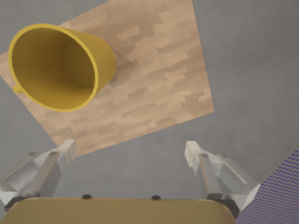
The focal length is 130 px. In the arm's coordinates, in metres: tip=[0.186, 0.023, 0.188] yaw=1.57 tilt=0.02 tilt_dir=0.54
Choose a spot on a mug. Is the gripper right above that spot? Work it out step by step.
Mug: at (60, 66)
Where the gripper would land: (137, 95)
Gap right in the picture ~ -0.116 m
Gap up in the picture ~ 0.053 m
Picture right, in the arm's axes = (cos(yaw), sin(yaw)) = (cos(1.57), sin(1.57)) = (0.001, 1.000)
Picture up, in the arm's axes = (-sin(yaw), cos(yaw)) = (-1.000, 0.001)
Move = gap right * picture right + gap up * picture up = -0.116 * (0.001, 1.000) + 0.053 * (-1.000, 0.001) = (-0.053, -0.116) m
New position = tip + move = (0.186, 0.023) + (-0.053, -0.116) = (0.133, -0.093) m
Distance to move = sqrt((-0.053)**2 + (-0.116)**2) = 0.128 m
Lined up (within 0.02 m)? 0.128 >= 0.02, so no
